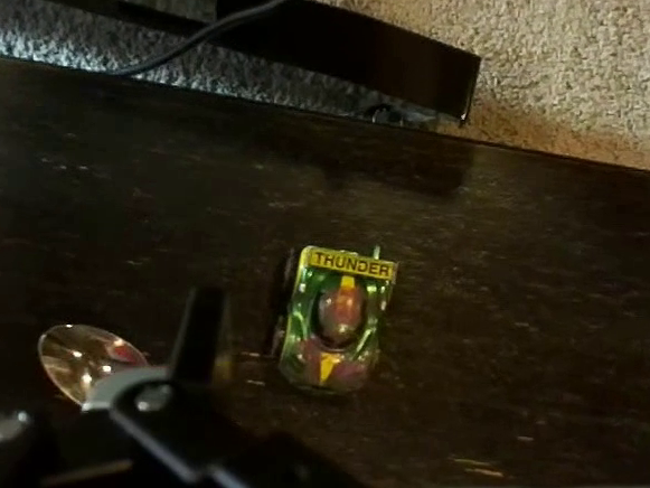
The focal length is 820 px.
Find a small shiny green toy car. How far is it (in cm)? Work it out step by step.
Position in the image: (341, 282)
Opposite edges: (316, 390), (345, 251)
Size in pixels = √((345 − 316)² + (390 − 251)²) = 142 px
Physical size ≈ 7.9 cm
Distance from the camera = focal length × physical size / size in pixels = 820 × 7.9 / 142 = 45.6 cm
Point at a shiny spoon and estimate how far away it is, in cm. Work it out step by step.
Position in the image: (87, 355)
Opposite edges: (49, 377), (118, 336)
Size in pixels = √((118 − 49)² + (377 − 336)²) = 80 px
Physical size ≈ 4.4 cm
Distance from the camera = focal length × physical size / size in pixels = 820 × 4.4 / 80 = 45.1 cm
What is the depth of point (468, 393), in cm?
48.3
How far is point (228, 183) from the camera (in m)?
0.489
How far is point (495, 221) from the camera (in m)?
0.498
